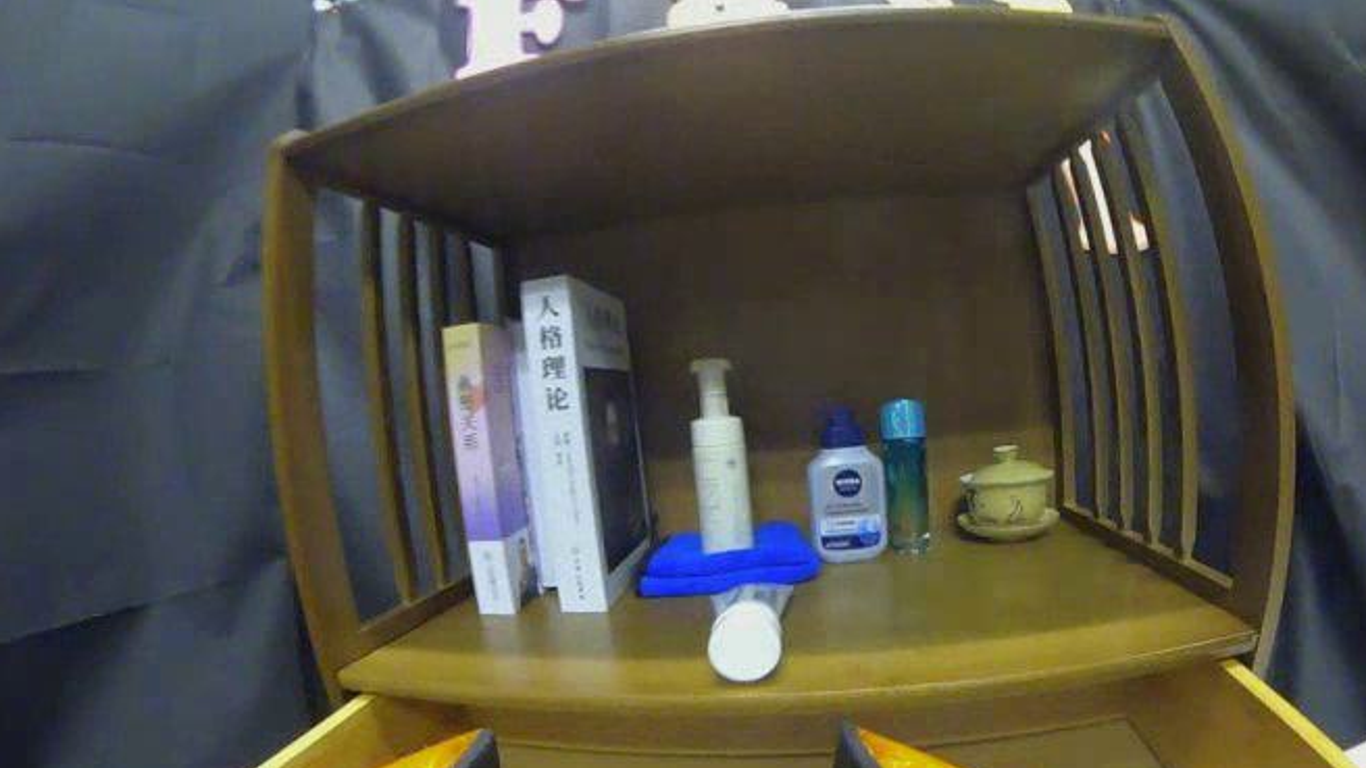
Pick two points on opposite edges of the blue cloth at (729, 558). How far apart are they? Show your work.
Physical size ≈ 12.4 cm
Edges: (643, 569), (813, 549)
Apparent size = √((813 - 643)² + (569 - 549)²) = 171 px
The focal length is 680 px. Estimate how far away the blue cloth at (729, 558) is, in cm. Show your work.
Distance = focal length × physical size / apparent size = 680 × 12.4 / 171 = 49.3 cm
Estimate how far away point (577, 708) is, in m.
0.327
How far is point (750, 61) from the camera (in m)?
0.319
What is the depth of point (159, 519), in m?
0.700
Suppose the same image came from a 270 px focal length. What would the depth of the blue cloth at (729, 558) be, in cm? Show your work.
Distance = focal length × physical size / apparent size = 270 × 12.4 / 171 = 19.6 cm
